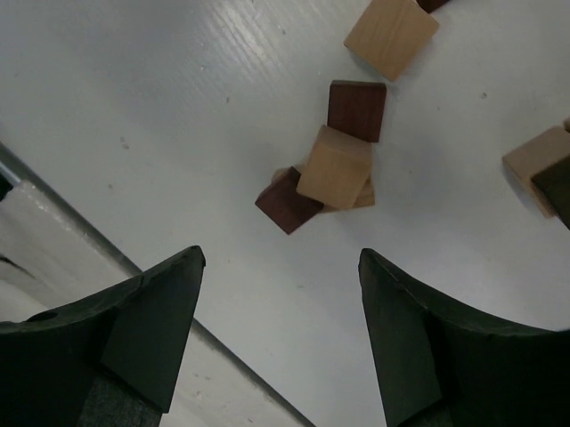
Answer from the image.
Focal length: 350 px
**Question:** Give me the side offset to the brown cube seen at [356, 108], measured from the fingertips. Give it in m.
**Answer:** right: 0.039

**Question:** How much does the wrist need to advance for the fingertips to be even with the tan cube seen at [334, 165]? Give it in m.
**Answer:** 0.047

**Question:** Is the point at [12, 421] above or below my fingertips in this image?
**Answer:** below

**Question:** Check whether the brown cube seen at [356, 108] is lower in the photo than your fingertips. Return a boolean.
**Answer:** false

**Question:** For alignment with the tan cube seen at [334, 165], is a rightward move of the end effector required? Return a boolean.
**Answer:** true

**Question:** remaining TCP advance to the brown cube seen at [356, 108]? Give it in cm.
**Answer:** 8.0

